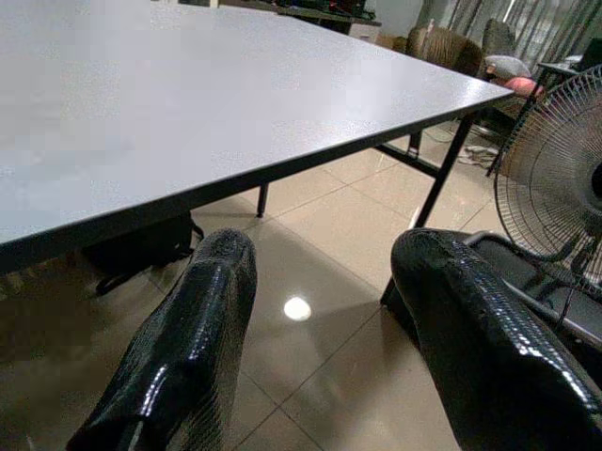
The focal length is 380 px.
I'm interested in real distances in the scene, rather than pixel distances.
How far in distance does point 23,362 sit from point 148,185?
34.84 inches

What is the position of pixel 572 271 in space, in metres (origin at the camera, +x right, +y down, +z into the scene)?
(0.605, 0.114, 0.835)

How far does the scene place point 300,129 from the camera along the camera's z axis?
352mm

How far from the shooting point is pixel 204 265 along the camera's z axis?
7.7 cm

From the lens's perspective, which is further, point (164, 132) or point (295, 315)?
point (295, 315)

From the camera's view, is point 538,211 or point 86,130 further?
point 538,211

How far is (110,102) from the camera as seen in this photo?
1.019 ft

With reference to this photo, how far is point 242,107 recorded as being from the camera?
0.367 m

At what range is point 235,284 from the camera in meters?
0.076

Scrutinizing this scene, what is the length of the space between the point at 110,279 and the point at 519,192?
3.488ft

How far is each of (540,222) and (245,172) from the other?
2.524 ft

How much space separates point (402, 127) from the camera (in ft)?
1.436

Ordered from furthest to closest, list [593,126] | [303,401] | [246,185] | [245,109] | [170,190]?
[303,401] → [593,126] → [245,109] → [246,185] → [170,190]

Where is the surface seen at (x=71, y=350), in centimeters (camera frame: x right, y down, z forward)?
(-53.2, 30.7, 88.5)

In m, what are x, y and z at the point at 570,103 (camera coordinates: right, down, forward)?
(0.525, -0.223, 0.730)

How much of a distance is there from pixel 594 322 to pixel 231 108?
2.851ft

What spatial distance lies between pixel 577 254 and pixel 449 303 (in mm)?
929

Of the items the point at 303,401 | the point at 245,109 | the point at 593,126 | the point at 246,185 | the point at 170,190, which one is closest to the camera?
the point at 170,190

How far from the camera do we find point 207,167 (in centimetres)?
25.6

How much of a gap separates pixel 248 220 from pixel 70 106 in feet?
3.798

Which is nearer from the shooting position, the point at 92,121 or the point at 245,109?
the point at 92,121

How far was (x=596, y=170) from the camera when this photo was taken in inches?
27.19

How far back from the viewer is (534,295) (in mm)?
821
